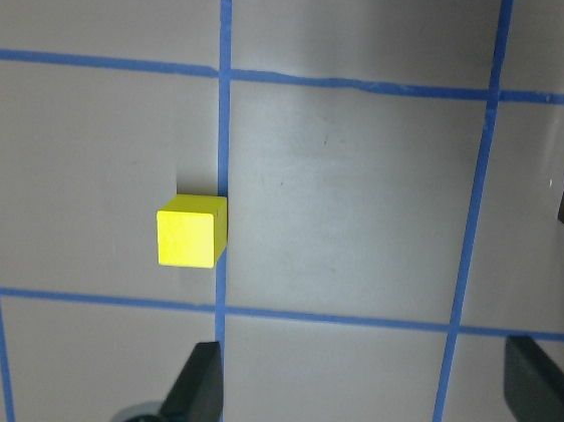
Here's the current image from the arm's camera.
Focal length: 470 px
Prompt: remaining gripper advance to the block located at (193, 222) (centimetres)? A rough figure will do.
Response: 24 cm

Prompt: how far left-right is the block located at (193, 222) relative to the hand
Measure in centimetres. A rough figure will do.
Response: 13 cm to the left

